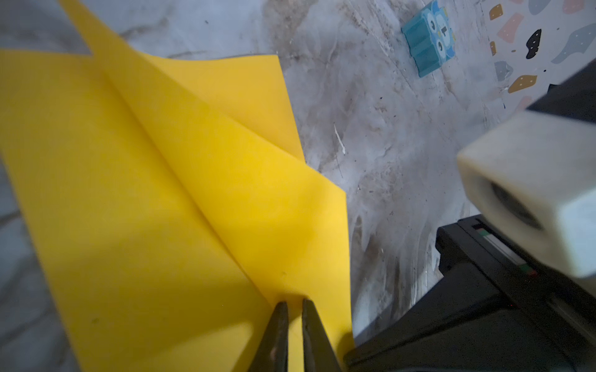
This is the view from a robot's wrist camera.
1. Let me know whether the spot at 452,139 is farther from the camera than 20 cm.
Yes.
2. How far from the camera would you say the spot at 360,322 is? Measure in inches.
4.9 in.
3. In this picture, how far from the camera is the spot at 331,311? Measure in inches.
4.3 in.
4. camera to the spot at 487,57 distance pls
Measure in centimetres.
36.7 cm.
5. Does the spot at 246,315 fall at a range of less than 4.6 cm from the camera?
No.
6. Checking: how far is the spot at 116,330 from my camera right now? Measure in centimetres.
6.4 cm.
